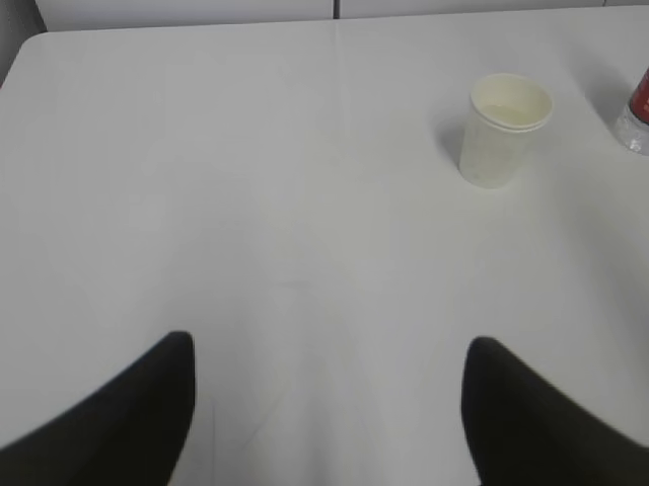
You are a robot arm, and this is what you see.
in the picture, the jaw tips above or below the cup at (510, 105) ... Below.
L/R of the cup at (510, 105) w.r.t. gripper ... Right.
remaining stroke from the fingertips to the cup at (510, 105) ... 35.2 cm.
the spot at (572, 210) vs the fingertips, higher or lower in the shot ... Higher.
